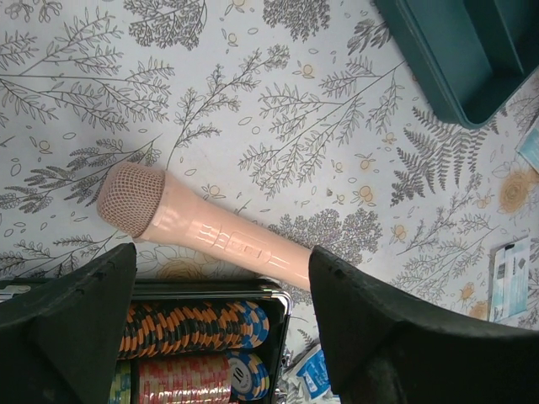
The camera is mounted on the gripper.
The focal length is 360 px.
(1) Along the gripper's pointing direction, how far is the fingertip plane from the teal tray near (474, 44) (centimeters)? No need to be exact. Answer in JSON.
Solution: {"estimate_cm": 24}
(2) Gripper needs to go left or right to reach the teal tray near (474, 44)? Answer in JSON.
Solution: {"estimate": "right"}
